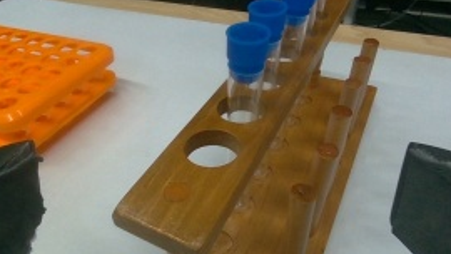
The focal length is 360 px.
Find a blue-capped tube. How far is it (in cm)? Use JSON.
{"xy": [246, 34], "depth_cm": 14.4}
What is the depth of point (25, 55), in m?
0.326
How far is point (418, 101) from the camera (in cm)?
29.7
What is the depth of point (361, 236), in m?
0.204
